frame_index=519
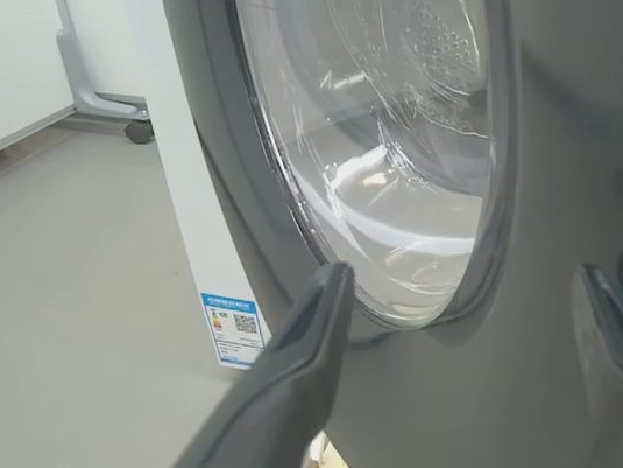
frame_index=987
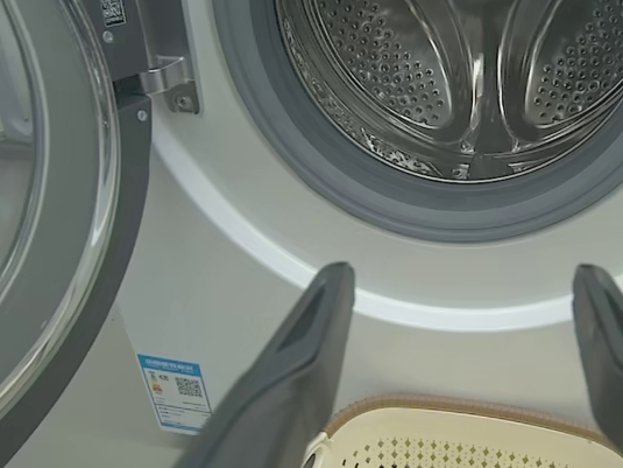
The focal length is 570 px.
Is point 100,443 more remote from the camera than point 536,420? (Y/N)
Y.
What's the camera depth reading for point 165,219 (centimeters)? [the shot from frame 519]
108.3 cm.
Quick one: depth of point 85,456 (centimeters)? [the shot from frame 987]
69.4 cm.
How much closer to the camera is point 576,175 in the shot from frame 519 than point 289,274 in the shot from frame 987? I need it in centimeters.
37.7 cm.
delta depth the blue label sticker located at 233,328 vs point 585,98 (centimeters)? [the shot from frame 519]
57.1 cm.
